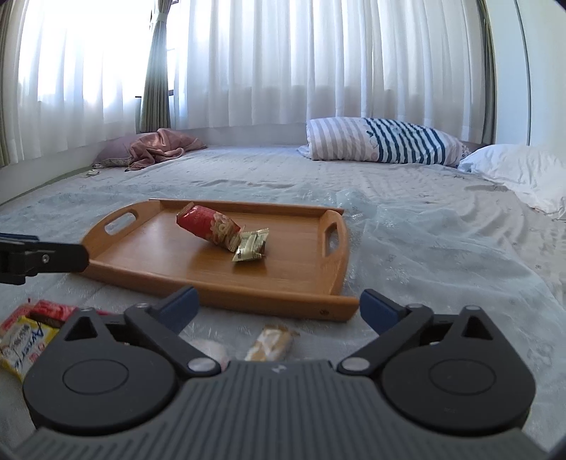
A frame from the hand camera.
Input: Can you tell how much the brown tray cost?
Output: No, I can't tell the tray's price from what I see.
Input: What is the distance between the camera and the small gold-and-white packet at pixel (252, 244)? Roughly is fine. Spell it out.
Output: Thirty-two centimetres.
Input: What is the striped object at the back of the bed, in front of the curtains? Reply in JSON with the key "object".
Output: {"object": "pillow"}
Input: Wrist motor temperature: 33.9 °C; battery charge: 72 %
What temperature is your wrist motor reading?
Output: My wrist motor is reading 33.9 °C.
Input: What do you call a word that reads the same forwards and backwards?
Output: A palindrome
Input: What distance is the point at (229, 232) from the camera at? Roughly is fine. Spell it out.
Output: Thirty-four centimetres.
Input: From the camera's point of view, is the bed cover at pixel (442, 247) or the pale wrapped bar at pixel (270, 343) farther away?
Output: The bed cover.
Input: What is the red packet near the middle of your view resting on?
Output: On the brown tray
